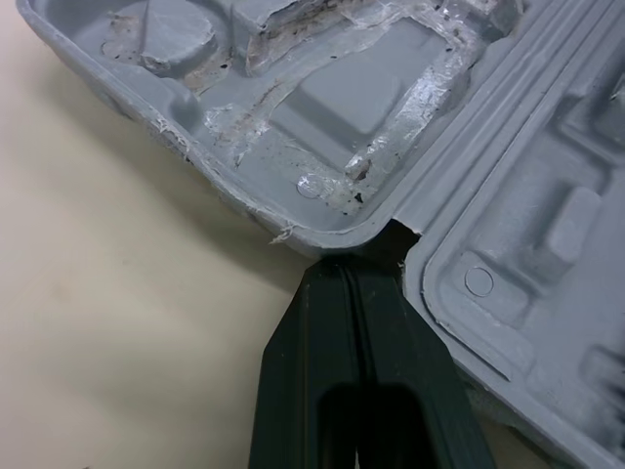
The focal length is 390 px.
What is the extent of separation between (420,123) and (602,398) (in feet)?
0.28

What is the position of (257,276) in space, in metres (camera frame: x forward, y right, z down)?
(0.106, -0.014, 0.011)

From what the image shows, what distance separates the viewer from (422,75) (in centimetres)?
12.5

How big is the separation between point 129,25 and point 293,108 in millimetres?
58

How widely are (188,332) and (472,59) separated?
5.02 inches

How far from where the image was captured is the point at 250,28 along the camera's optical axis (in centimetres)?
11.5

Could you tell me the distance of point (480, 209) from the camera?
91mm

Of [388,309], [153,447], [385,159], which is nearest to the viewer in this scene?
[388,309]

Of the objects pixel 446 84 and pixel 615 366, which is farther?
pixel 446 84

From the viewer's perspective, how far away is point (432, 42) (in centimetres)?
13.2

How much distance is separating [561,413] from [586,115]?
3.53 inches

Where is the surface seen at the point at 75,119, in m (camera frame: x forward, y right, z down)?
(0.122, -0.074, -0.037)

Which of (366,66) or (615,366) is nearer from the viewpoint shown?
(615,366)

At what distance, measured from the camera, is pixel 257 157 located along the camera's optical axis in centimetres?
11.1

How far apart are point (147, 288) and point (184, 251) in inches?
0.54

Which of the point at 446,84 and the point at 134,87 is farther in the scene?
the point at 446,84

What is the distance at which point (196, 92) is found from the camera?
117 mm

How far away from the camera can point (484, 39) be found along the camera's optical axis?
0.13 m

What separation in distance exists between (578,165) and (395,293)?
0.08 meters

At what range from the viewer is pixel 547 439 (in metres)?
0.07

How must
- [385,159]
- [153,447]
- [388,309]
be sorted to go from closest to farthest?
1. [388,309]
2. [153,447]
3. [385,159]

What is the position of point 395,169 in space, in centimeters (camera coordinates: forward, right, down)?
(10.9, 2.5, -1.9)

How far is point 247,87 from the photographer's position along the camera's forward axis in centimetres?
11.9
